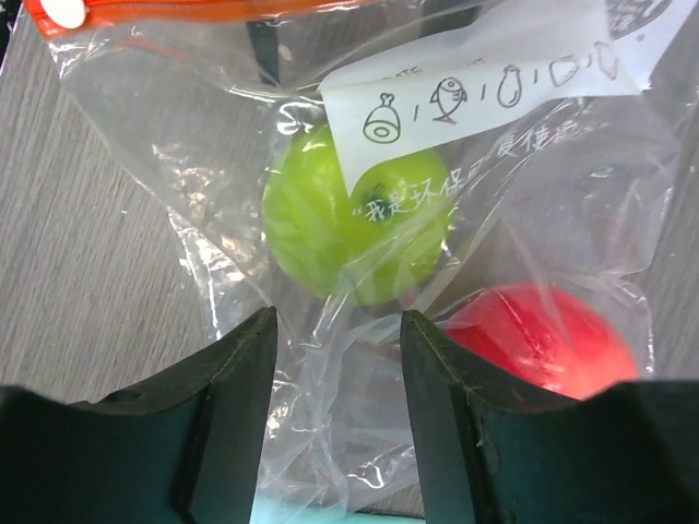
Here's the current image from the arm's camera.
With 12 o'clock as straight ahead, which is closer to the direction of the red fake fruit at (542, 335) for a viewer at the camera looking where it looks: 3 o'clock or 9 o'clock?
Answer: 3 o'clock.
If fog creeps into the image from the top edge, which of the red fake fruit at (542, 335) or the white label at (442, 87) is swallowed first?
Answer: The white label.
